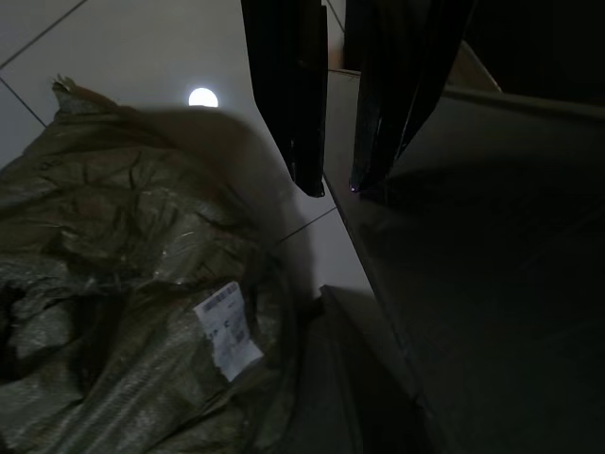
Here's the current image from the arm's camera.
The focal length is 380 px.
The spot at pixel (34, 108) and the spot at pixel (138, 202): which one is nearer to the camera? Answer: The spot at pixel (138, 202)
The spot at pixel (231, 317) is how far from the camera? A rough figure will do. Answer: Approx. 18 in
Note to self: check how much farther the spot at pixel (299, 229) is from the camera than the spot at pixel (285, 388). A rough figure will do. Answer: Approx. 10 in
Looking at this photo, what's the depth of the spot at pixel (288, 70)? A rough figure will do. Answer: Approx. 3 in
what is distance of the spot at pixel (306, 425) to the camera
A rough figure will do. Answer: Approx. 24 in
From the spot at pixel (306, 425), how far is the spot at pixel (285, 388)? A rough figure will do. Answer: Approx. 3 in
